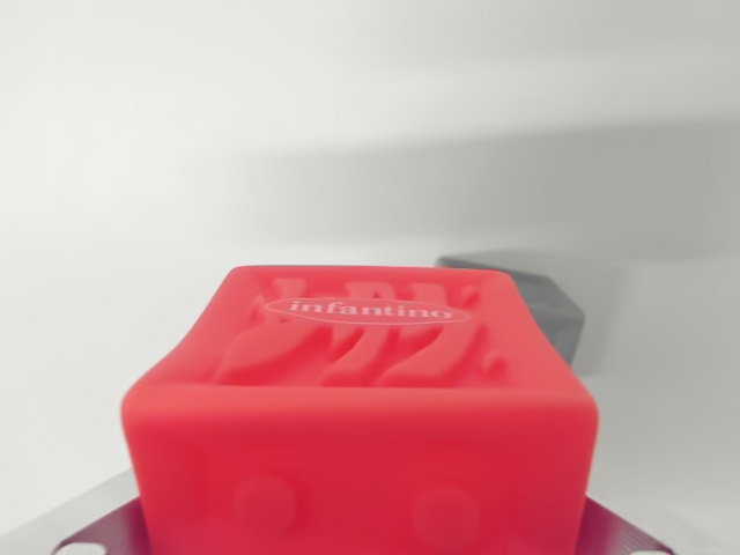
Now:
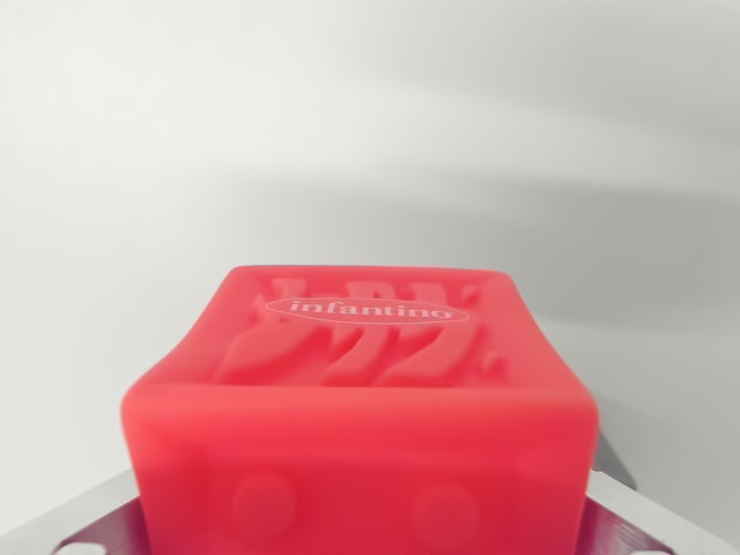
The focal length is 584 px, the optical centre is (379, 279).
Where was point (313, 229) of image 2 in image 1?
[231, 150]
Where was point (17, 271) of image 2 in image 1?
out of view
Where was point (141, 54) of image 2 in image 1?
[30, 24]
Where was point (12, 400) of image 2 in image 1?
[8, 382]
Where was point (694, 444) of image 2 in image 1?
[661, 276]
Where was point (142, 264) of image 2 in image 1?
[86, 223]
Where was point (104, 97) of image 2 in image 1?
[9, 73]
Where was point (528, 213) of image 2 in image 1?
[429, 81]
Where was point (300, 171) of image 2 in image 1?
[201, 97]
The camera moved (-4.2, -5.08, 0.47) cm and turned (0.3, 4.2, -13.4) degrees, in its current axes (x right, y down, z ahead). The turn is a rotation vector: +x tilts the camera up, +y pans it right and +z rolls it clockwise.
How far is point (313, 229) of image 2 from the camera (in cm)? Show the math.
In image 1: (231, 150)
Lens distortion: small
Without the rotation = (231, 150) rotated by (-0.3, -4.2, 13.4) degrees = (220, 114)
Disparity in y = 114 - 229 = -115 px
Pixels from centre = 114 - 279 = -165 px
Depth = (focal length × move down - pixels from centre × move ahead) / disparity = (584 × (-5.08) - (-165) × 0.47) / (-115) = (-2966.72 - (-77.55)) / (-115) = -2889.17 / (-115) = 25.1 cm
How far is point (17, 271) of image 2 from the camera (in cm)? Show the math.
In image 1: out of view, so can't triangulate
Estimated depth ≈ 25.8 cm
